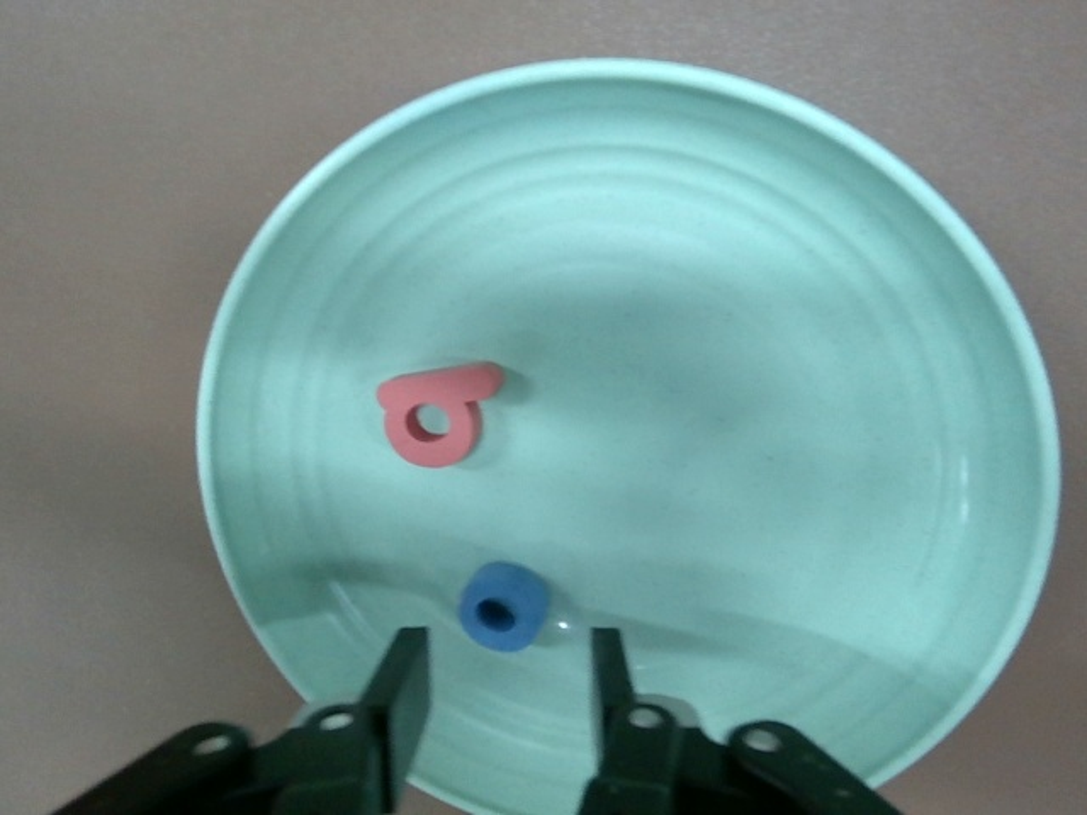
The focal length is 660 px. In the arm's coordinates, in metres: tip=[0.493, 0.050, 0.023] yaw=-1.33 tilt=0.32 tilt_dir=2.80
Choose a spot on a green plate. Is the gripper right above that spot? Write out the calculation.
Green plate: pixel (765, 454)
Where the gripper would land: (521, 621)
Error right in the image ≈ 0.061 m
Error up in the image ≈ 0.049 m
Image right, in the arm's axes = (cos(yaw), sin(yaw)) = (cos(-1.33), sin(-1.33)) = (0.238, -0.971)
Image up, in the arm's axes = (-sin(yaw), cos(yaw)) = (0.971, 0.238)
Move = error right × image right + error up × image up = 0.061 × (0.238, -0.971) + 0.049 × (0.971, 0.238) = (0.062, -0.048) m
Goal = tip + move = (0.493, 0.050) + (0.062, -0.048) = (0.555, 0.002) m
Distance to move = √(0.062² + (-0.048)²) = 0.078 m
Lined up (within 0.02 m)? 0.078 ≥ 0.02, so no
